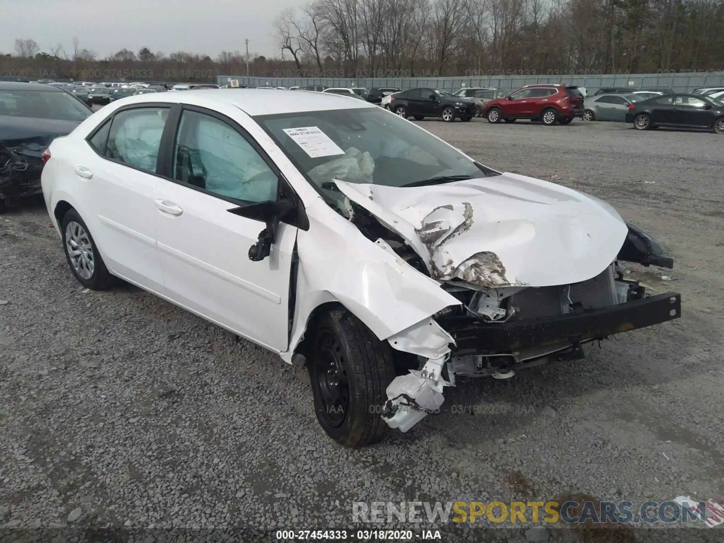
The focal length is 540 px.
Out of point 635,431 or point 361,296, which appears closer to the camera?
point 361,296

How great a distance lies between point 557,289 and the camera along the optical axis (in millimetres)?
2674

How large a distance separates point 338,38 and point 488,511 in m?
73.6

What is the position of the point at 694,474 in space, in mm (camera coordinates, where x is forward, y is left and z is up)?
(2578, -1599, -974)

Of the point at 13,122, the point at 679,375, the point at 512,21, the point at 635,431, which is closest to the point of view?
the point at 635,431

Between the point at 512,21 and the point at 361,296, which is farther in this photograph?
the point at 512,21

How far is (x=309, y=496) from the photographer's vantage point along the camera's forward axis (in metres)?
2.47

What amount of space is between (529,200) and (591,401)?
125cm

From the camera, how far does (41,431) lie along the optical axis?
2885mm

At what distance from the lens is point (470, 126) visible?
2236cm

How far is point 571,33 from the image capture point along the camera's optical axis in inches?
2255

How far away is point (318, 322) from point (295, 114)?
1.42 metres

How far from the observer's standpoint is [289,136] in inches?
123

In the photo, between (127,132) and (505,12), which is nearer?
(127,132)

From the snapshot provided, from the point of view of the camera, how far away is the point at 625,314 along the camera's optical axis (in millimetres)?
2670

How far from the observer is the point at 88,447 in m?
2.77

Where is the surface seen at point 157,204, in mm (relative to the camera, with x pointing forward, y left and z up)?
(3453, 1319, 428)

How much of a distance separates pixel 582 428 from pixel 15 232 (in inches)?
262

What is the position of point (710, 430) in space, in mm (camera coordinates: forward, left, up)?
(2898, -1883, -857)

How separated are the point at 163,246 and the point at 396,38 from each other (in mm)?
68797

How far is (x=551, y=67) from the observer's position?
5856 centimetres

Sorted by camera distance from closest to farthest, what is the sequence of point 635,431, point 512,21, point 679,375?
point 635,431
point 679,375
point 512,21

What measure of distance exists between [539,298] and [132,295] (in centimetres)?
351
